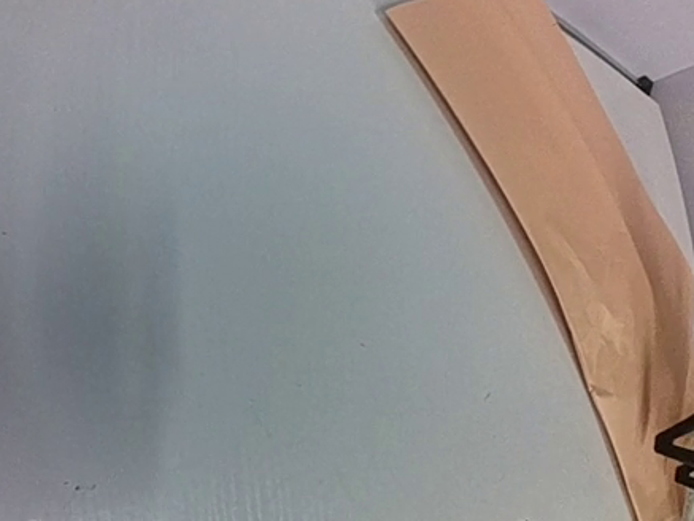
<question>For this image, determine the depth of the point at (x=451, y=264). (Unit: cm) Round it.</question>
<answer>Somewhere near 30 centimetres.</answer>
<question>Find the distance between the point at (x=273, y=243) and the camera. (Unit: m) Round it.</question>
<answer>I'd say 0.23 metres.</answer>
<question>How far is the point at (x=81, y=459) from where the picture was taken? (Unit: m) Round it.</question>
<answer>Maybe 0.16 metres.</answer>
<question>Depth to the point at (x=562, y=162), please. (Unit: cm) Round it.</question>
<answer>I'd say 41 centimetres.</answer>
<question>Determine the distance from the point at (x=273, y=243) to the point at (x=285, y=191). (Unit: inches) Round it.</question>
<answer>Around 1 inch, point to point.</answer>
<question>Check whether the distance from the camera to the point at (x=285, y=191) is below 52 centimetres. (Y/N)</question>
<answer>Y</answer>
